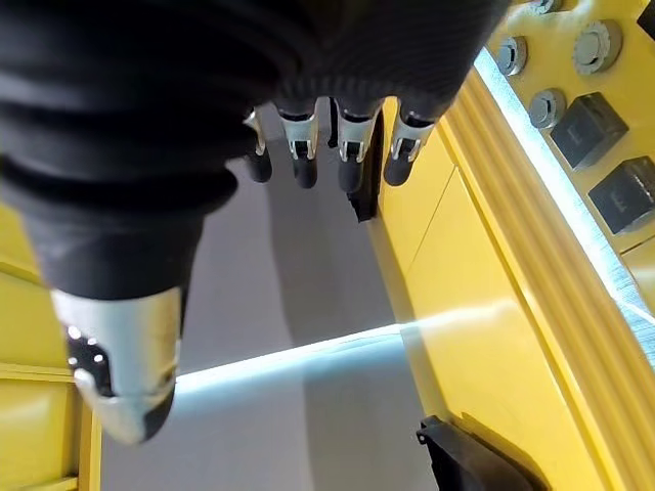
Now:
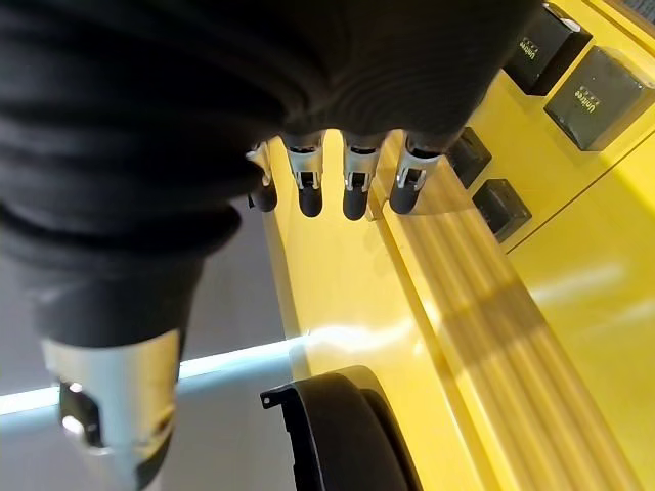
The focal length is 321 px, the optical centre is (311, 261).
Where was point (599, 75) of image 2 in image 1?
out of view
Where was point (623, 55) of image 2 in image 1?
out of view
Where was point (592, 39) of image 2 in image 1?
out of view
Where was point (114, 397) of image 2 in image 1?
on the gripper
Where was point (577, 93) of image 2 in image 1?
out of view
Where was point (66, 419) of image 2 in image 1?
on the gripper
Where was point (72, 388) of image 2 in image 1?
on the gripper
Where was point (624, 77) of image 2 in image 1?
out of view
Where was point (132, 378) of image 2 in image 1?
on the gripper
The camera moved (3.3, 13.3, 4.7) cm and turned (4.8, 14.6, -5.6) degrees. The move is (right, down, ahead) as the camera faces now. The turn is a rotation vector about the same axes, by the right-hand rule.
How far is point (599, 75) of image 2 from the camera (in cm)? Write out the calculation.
Match in image 1: out of view, so can't triangulate
Estimated depth ≈ 43.1 cm
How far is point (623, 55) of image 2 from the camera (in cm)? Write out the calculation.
Match in image 1: out of view, so can't triangulate
Estimated depth ≈ 41.7 cm
